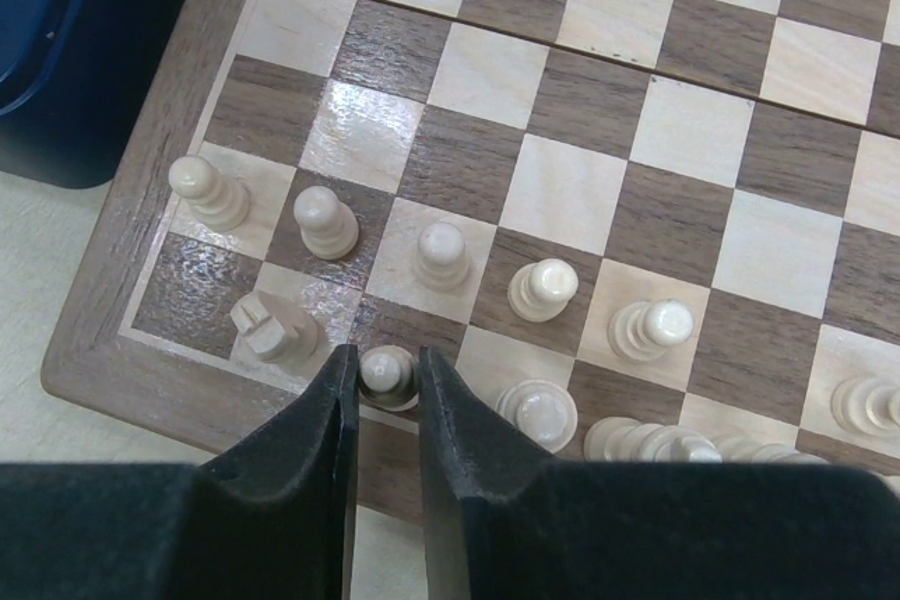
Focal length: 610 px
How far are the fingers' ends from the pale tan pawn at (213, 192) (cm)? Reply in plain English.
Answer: The straight-line distance between the gripper tips and the pale tan pawn at (213, 192) is 6.3 cm.
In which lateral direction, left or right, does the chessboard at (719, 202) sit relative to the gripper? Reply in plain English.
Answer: The lateral correction needed for the chessboard at (719, 202) is to the right.
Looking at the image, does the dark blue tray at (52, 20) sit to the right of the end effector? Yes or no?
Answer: No
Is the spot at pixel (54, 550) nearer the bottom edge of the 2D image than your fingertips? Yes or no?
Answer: Yes.
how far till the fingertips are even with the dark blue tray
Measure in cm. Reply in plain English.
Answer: For the fingertips to be even with the dark blue tray, the arm must advance 7.5 cm.
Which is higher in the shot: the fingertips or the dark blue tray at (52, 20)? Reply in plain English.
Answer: In the shot, the dark blue tray at (52, 20) appears higher than the fingertips.
